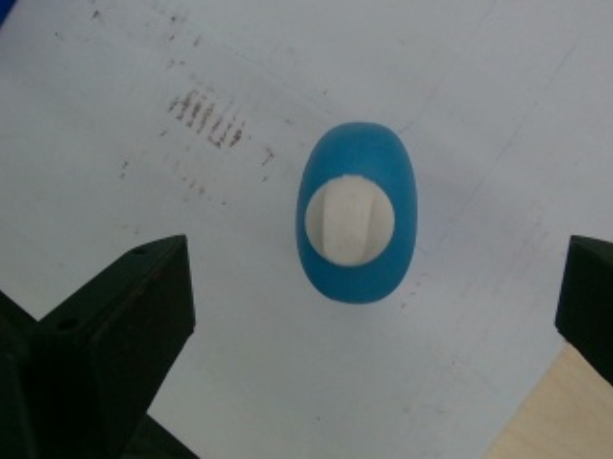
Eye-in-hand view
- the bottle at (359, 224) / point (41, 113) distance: 38 cm.
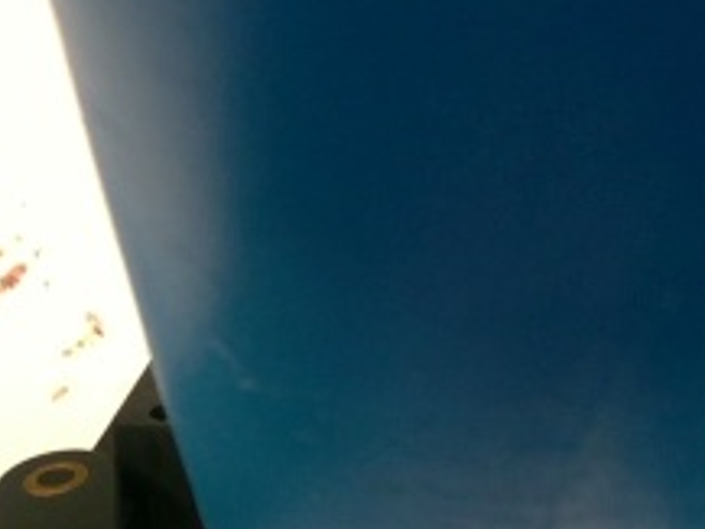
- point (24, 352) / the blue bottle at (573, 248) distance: 18 cm.
